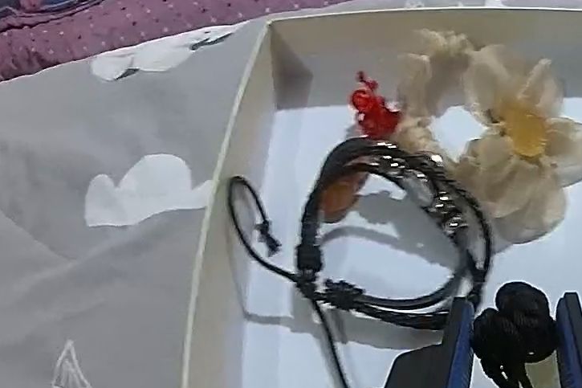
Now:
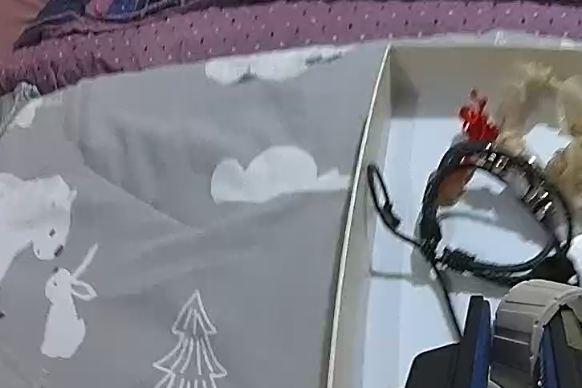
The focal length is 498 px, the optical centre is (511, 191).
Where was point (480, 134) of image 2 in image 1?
[377, 124]
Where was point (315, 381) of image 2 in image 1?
out of view
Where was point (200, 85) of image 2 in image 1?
[83, 85]
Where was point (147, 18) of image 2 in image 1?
[80, 5]
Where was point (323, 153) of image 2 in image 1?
[197, 160]
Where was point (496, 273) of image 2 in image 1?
[392, 310]
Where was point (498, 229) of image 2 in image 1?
[399, 249]
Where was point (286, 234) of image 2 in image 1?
[156, 265]
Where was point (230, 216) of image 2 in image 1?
[102, 245]
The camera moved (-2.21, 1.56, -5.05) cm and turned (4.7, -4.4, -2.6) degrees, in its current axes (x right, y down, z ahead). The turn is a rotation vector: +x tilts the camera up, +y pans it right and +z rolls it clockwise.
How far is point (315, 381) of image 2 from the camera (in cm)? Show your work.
In image 1: out of view, so can't triangulate
Estimated depth ~ 17.0 cm
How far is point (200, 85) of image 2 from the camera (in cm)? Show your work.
In image 1: (83, 85)
Lens distortion: too large to triangulate
Estimated depth ~ 27.3 cm
